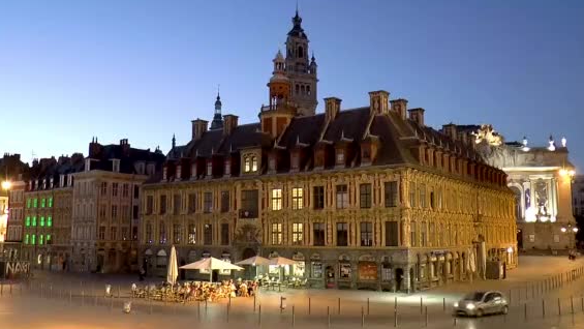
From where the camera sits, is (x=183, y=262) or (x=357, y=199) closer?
(x=357, y=199)

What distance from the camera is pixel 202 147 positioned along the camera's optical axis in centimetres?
6600

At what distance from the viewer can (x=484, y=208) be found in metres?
64.3

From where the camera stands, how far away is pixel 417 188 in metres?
47.7

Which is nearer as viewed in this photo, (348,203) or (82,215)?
(348,203)

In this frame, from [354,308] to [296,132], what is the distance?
26.2 metres

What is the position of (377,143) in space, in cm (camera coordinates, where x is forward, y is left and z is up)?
(4880, -706, 174)

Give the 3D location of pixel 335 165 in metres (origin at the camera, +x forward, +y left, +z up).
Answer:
(50.17, -3.67, -0.04)

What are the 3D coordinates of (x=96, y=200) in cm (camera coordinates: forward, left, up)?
(7439, 2446, -447)

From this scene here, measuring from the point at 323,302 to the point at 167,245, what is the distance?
29.2m

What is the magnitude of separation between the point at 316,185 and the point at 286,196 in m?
3.39

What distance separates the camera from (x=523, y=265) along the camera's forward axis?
75.1 metres

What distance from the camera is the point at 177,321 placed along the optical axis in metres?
28.5

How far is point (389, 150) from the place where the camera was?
47913 millimetres

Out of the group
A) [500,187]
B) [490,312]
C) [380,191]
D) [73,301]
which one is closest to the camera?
[490,312]

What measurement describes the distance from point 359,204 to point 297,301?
1268cm

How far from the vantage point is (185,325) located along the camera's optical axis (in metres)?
27.1

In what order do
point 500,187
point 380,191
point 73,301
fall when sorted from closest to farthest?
point 73,301, point 380,191, point 500,187

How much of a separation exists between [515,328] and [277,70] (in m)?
41.6

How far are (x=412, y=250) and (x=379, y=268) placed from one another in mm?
2970

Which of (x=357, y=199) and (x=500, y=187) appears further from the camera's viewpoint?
(x=500, y=187)

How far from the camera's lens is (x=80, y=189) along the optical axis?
77.3 metres

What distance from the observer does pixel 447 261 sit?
52.0m
